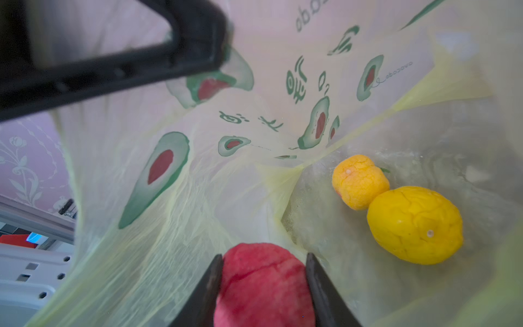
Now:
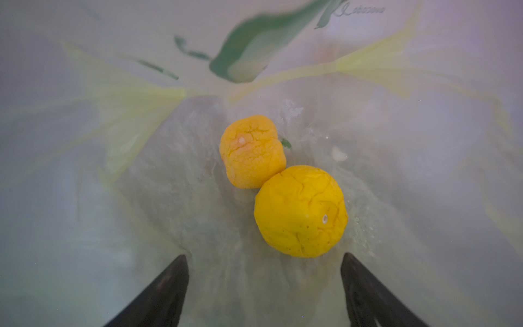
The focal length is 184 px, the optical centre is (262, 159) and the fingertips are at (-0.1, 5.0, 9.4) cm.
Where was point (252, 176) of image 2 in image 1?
[363, 194]
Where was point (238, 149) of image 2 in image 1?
[347, 177]
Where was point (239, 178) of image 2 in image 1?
[353, 198]
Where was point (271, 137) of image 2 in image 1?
[369, 165]
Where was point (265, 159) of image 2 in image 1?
[369, 179]
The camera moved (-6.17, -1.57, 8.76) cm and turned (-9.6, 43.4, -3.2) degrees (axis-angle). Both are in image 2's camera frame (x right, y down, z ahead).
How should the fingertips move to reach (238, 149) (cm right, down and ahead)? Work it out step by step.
In image 1: (347, 177)
Lens distortion: small
Corrected for the turn = (347, 177) rotated by (9.6, -43.4, 3.2) degrees = (200, 145)
Shift in x = 200 - 238 = -38 px
Pixels from centre = 200 - 262 = -62 px
Depth = (focal length · move right - pixels from centre · move ahead) / shift = (184 · (-6.17) - (-62) · 8.76) / (-38) = (-1135.28 - (-543.12)) / (-38) = -592.16 / (-38) = 15.6 cm
Right of the camera = (x - centre x) · depth / focal length = (238 - 262) · 15.6 / 184 = -2.0 cm
Down from the camera = (y - centre y) · depth / focal length = (149 - 159) · 15.6 / 184 = -0.8 cm
From the fingertips = (right, down, depth) - fingertips = (-2.0, -0.8, 15.6) - (-0.1, 5.0, 9.4) = (-1.9, -5.8, 6.2) cm
Would closing now pinch that exact spot? no
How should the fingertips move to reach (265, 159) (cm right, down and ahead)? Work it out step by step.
In image 1: (369, 179)
Lens distortion: small
Corrected for the turn = (369, 179) rotated by (9.6, -43.4, 3.2) degrees = (218, 148)
Shift in x = 218 - 265 = -47 px
Pixels from centre = 218 - 262 = -44 px
Depth = (focal length · move right - pixels from centre · move ahead) / shift = (184 · (-6.17) - (-44) · 8.76) / (-47) = (-1135.28 - (-385.44)) / (-47) = -749.84 / (-47) = 16.0 cm
Right of the camera = (x - centre x) · depth / focal length = (265 - 262) · 16.0 / 184 = 0.3 cm
Down from the camera = (y - centre y) · depth / focal length = (159 - 159) · 16.0 / 184 = 0.0 cm
From the fingertips = (right, down, depth) - fingertips = (0.3, 0.0, 16.0) - (-0.1, 5.0, 9.4) = (0.4, -5.0, 6.6) cm
Would closing now pinch that exact spot? no
